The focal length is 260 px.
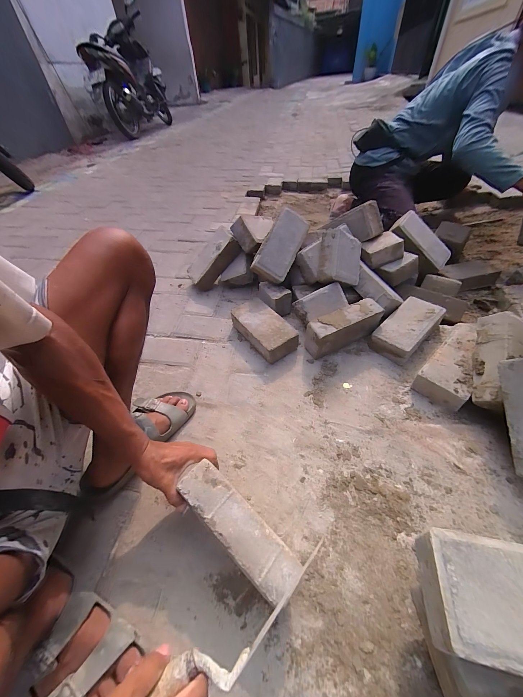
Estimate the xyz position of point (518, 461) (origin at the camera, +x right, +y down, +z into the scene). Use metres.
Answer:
(0.451, 0.198, 0.450)

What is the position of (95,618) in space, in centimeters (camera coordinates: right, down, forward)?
(-23.8, 38.7, 36.6)

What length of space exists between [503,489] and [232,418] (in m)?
0.539

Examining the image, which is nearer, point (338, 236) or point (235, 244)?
point (338, 236)

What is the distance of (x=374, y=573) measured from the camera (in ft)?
1.373

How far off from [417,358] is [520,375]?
0.239m

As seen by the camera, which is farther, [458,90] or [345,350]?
[458,90]

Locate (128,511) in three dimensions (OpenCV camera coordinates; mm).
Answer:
(-251, 308, 484)

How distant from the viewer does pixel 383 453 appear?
54.5 cm

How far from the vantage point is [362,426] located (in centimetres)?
58.8

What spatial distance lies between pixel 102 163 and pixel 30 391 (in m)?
2.593

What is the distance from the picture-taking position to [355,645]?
36.9 centimetres

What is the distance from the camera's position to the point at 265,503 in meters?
0.495

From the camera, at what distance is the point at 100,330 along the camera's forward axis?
40.9 centimetres

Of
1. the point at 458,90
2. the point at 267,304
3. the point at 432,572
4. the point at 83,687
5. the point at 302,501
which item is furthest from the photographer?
the point at 458,90

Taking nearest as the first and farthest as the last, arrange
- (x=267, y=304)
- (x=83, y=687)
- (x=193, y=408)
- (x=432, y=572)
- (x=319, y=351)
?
(x=432, y=572), (x=83, y=687), (x=193, y=408), (x=319, y=351), (x=267, y=304)

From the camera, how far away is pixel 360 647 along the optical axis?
0.367 metres

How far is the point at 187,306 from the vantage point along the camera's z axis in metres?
0.876

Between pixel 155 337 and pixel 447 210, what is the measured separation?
4.975 feet

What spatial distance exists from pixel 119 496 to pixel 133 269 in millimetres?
430

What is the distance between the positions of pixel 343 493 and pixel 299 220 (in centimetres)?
73.2

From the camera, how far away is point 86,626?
1.173 feet

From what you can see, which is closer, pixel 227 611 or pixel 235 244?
pixel 227 611
